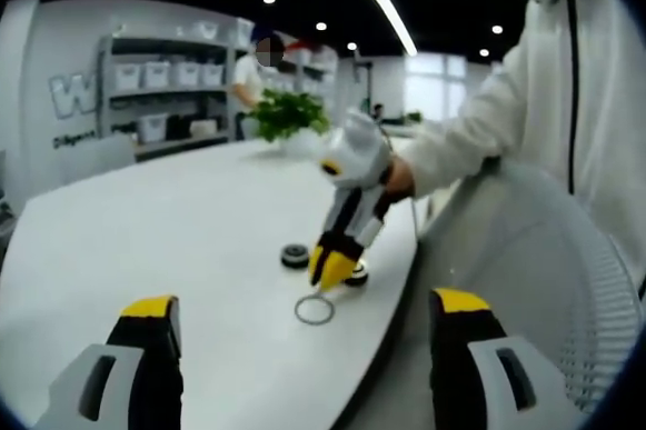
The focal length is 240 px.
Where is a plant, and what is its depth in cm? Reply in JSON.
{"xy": [284, 113], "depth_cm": 94.2}
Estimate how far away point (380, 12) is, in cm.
324.2
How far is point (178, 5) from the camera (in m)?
2.08
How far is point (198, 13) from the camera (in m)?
2.35
